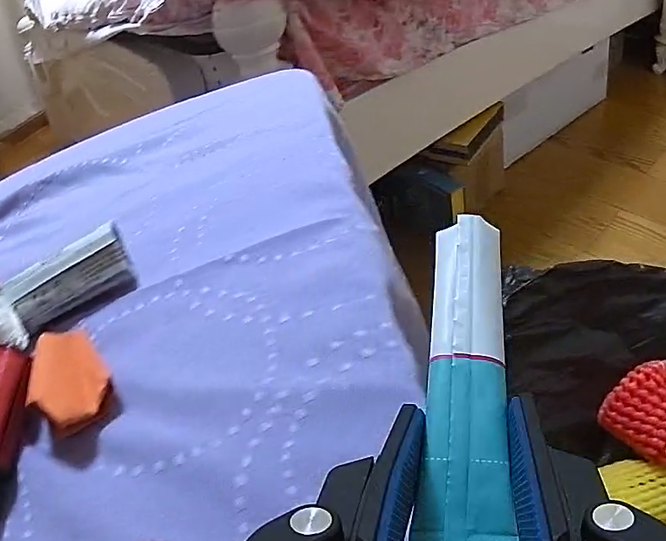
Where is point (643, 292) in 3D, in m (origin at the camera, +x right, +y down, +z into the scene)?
(0.223, 0.015, 0.340)

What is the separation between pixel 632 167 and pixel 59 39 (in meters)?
1.608

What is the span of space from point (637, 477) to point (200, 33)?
0.712 meters

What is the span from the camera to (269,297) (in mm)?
215

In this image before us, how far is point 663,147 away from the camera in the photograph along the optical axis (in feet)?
4.104

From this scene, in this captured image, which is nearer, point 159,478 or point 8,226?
point 159,478

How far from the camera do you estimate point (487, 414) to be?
0.112 meters

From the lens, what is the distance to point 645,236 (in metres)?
1.015

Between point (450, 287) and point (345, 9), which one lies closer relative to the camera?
point (450, 287)

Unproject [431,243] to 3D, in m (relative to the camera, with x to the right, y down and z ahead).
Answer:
(0.205, -0.056, 1.107)

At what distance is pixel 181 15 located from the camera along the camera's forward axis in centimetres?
64.9

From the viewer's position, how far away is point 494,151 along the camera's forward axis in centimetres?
114.0

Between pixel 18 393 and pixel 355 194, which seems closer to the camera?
pixel 18 393

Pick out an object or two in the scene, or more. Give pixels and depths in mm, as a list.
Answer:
- teal-and-white sachet [464,390]: 116 mm
- purple-covered table [153,486]: 162 mm

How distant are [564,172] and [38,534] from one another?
4.357 feet

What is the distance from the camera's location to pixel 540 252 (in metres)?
1.050

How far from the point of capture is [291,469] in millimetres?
154

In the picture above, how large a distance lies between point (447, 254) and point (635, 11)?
70.14 inches
